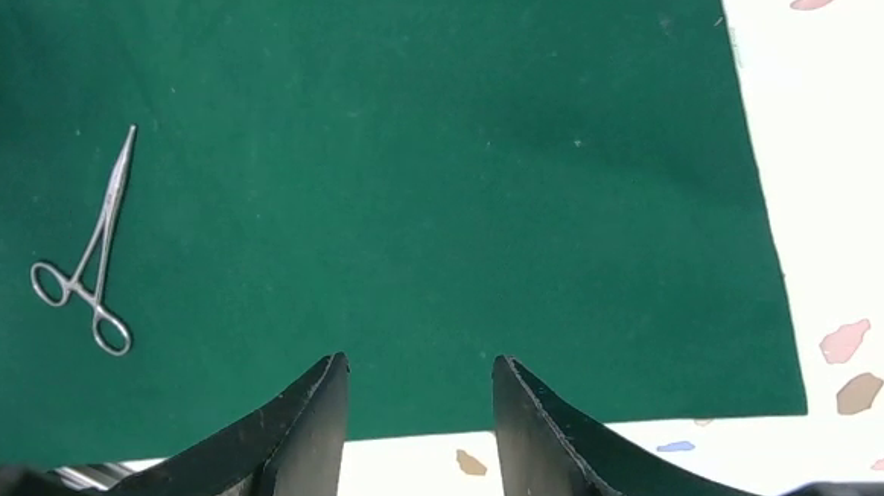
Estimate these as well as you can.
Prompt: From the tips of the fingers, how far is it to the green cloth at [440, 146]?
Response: 109 millimetres

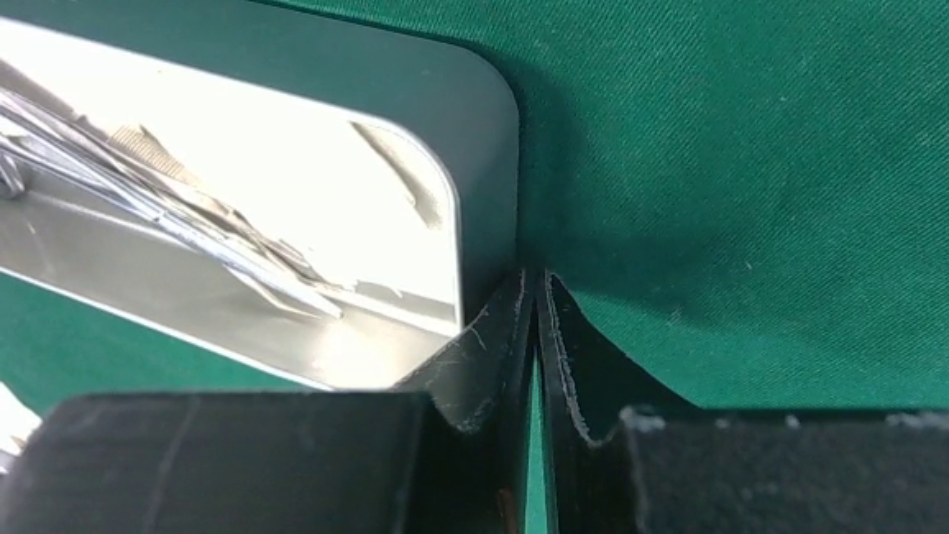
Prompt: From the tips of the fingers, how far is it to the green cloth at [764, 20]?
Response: 77 millimetres

